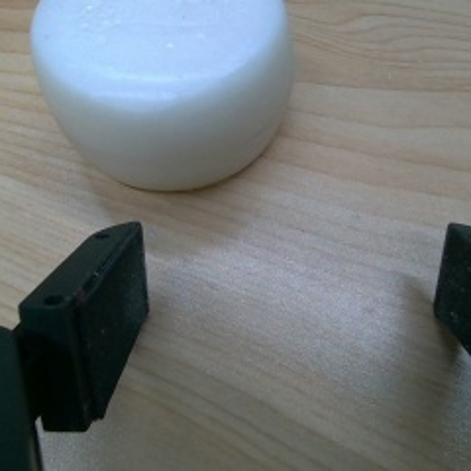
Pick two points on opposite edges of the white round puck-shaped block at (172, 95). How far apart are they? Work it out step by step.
Physical size ≈ 5.8 cm
Edge pixels: (46, 95), (287, 95)
Size in the image = 287 - 46 = 241 px
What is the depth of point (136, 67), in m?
0.093
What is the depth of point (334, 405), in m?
0.094
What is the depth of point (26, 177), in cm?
12.3
